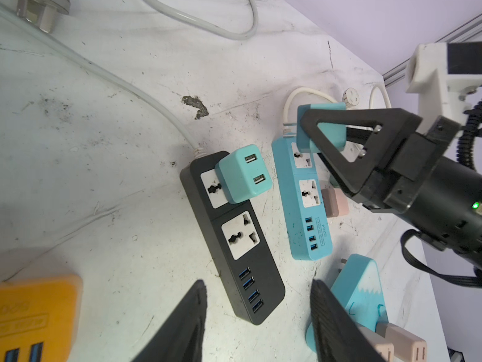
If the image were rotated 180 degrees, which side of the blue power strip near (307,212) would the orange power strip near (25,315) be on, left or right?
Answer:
right
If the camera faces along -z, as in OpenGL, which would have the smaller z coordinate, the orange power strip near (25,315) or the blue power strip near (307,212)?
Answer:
the blue power strip
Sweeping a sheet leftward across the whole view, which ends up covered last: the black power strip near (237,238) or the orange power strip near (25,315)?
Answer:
the orange power strip
